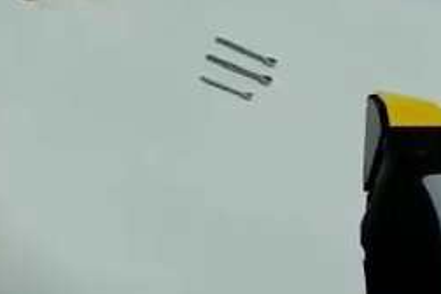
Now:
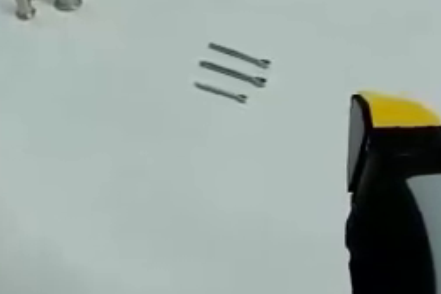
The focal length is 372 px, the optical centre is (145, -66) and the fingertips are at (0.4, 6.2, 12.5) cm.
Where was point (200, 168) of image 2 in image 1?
[203, 165]
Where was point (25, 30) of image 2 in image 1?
[30, 11]
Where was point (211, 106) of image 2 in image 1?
[216, 101]
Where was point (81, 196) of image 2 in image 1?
[81, 188]
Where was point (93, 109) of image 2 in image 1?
[97, 97]
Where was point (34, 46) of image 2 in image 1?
[38, 28]
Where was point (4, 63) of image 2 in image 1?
[7, 45]
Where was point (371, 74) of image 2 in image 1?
[381, 78]
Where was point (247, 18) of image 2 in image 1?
[254, 14]
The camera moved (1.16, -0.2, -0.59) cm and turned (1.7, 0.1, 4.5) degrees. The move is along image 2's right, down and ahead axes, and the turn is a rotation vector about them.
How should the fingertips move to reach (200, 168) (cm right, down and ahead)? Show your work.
Same point in image 1: (203, 165)
Lens distortion: too large to triangulate
Depth by eye: about 18.3 cm
Right of the camera: about 3.2 cm
Down from the camera: about 13.6 cm
From the fingertips = (right, down, depth) - fingertips = (3.2, 13.6, 18.3) - (0.4, 6.2, 12.5) = (2.8, 7.4, 5.8) cm
Is that point where the fingertips would close? no
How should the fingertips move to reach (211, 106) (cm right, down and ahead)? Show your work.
Same point in image 1: (216, 101)
Lens distortion: too large to triangulate
Depth by eye: about 23.0 cm
Right of the camera: about 4.4 cm
Down from the camera: about 11.6 cm
From the fingertips = (right, down, depth) - fingertips = (4.4, 11.6, 23.0) - (0.4, 6.2, 12.5) = (4.0, 5.4, 10.5) cm
Is that point where the fingertips would close? no
